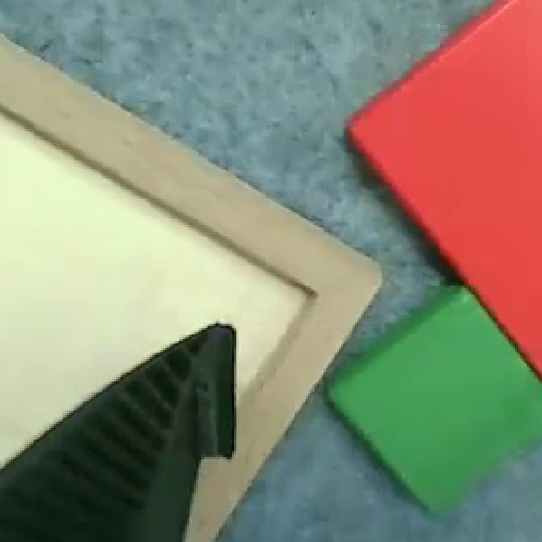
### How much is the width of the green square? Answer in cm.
3.6

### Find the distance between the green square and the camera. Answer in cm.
16.5

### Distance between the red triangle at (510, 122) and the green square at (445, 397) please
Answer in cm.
5.7

